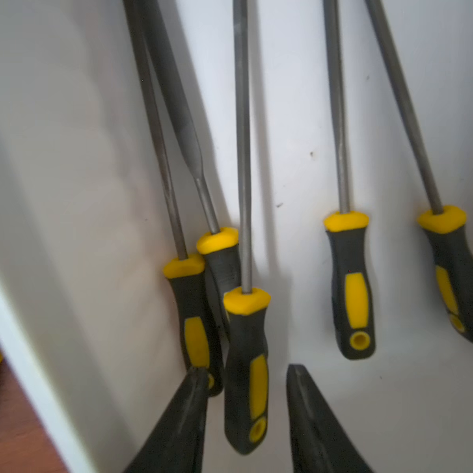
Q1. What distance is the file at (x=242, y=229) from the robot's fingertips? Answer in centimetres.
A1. 5.2 cm

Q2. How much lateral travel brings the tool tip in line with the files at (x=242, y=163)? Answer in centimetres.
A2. Left: 0.4 cm

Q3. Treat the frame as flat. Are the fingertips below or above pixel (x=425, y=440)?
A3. Above

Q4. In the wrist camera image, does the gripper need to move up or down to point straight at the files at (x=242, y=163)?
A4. Up

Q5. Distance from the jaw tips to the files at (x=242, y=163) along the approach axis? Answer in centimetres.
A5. 3.7 cm

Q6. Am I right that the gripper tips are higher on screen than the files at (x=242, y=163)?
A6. No

